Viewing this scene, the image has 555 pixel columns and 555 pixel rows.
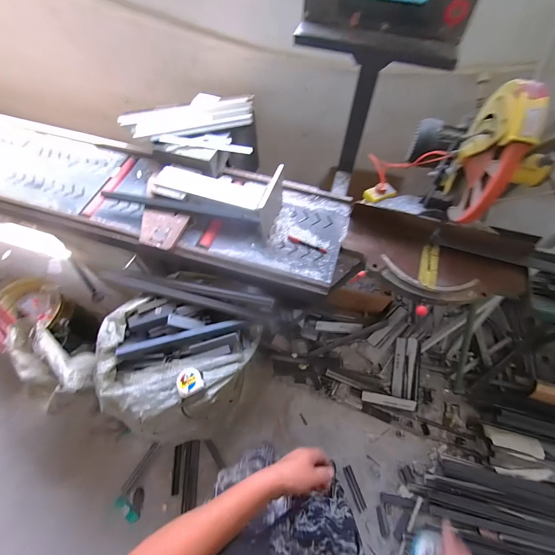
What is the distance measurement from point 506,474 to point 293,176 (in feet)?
5.648

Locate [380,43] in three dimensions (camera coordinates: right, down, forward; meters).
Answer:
(0.245, -0.558, 0.669)

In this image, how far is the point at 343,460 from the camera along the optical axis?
4.134ft

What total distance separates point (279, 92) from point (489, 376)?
5.758 ft

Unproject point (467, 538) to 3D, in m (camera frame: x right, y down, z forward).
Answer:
(0.721, 0.989, 1.086)

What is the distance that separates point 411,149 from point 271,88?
0.821 meters

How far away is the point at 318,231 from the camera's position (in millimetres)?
987

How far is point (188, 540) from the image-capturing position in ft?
1.140

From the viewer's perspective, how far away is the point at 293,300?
1452 mm

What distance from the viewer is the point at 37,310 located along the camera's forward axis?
124.0 cm

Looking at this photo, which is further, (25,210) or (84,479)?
(84,479)

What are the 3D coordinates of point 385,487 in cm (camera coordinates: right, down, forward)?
(45.4, 87.5, 120.4)

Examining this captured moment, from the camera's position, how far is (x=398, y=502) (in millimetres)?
1174

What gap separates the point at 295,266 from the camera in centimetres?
90.2

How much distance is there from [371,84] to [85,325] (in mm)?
1713

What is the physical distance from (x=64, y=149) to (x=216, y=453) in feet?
4.619

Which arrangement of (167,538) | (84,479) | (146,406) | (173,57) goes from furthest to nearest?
(173,57) → (84,479) → (146,406) → (167,538)

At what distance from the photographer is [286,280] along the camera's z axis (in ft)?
2.870

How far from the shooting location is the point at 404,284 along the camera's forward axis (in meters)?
0.877

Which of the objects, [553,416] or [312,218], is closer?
[312,218]

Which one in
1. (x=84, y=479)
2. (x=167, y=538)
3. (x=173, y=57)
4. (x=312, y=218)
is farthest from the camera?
(x=173, y=57)

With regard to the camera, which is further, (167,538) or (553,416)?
(553,416)

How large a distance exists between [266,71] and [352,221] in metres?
0.932
